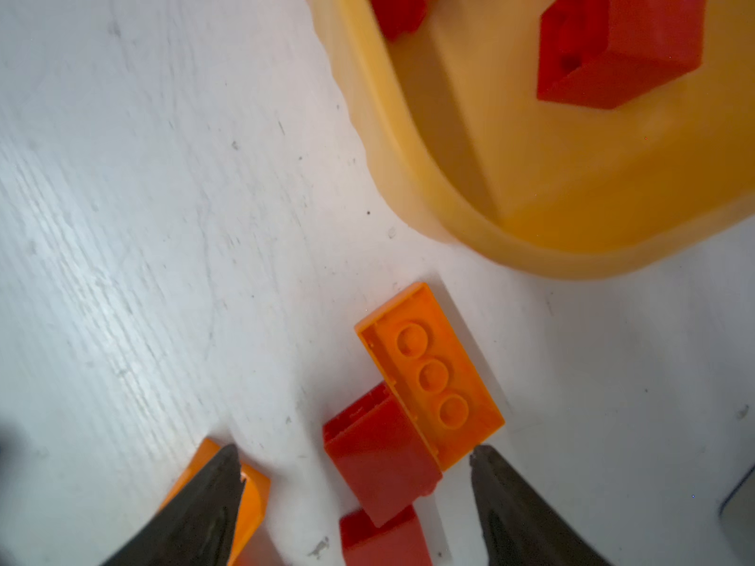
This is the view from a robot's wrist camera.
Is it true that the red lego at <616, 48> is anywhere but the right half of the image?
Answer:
no
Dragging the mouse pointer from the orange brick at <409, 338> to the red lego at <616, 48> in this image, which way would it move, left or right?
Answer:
right
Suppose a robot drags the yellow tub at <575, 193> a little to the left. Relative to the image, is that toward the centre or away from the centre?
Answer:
toward the centre
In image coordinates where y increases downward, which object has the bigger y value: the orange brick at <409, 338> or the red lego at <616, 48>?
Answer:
the orange brick
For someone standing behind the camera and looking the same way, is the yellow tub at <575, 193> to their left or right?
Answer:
right
